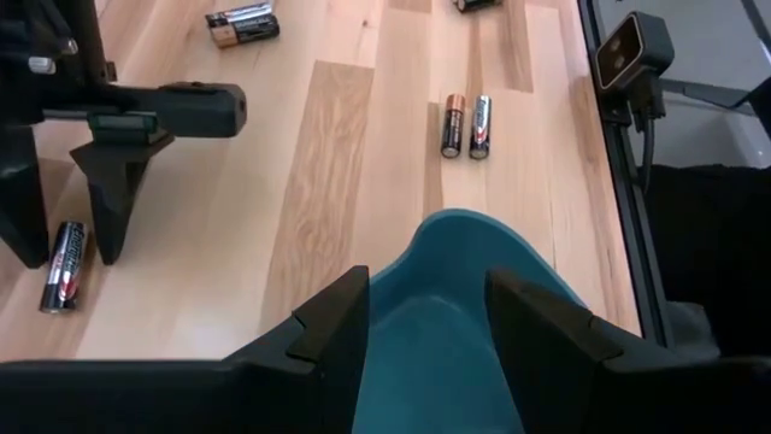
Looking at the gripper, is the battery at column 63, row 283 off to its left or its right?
Left.

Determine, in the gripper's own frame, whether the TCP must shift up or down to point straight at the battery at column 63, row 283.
Down.

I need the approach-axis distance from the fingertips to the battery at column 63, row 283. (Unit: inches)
3.5 in.

